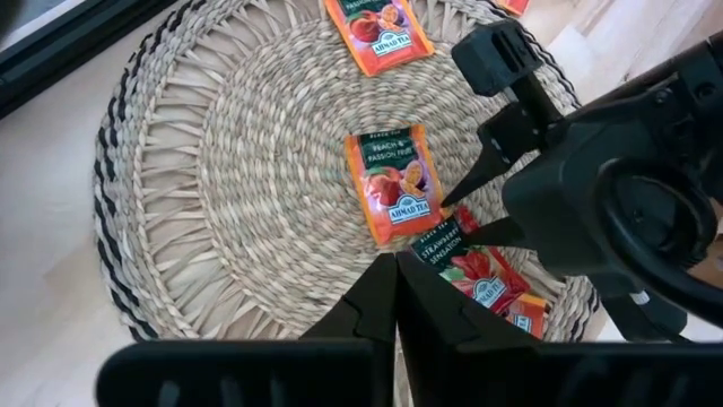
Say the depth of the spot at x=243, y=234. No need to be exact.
approximately 23 centimeters
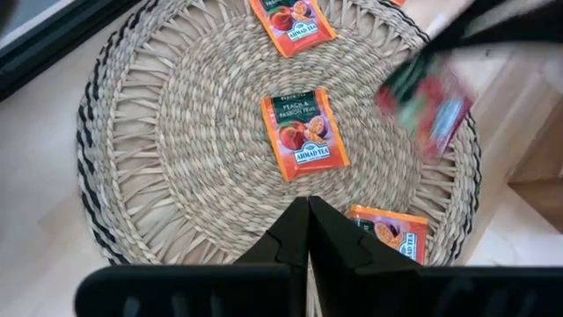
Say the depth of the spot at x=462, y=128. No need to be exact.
approximately 29 centimeters
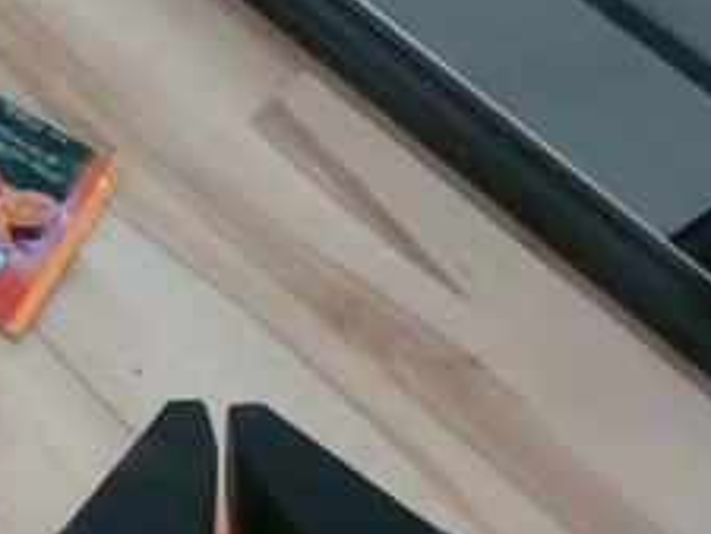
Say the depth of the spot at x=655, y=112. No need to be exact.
approximately 193 centimeters
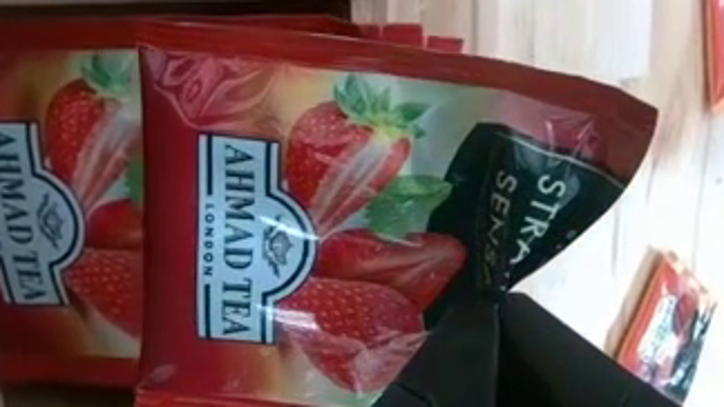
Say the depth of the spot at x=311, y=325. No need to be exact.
approximately 12 centimeters
